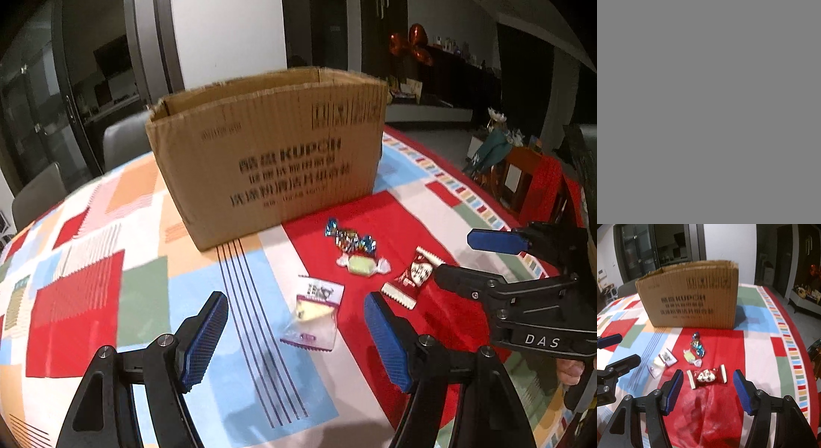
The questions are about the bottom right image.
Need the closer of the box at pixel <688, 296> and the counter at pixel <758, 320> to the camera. the box
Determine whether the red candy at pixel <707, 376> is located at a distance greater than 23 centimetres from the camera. no
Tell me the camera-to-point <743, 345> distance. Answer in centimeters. 22.8 centimetres
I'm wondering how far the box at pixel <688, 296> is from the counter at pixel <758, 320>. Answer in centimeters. 20.7 centimetres
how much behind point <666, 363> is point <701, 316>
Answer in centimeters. 4.6 centimetres
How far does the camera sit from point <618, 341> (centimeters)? 14.3 centimetres
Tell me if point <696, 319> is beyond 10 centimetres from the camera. yes
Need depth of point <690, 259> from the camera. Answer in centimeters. 127.6 centimetres
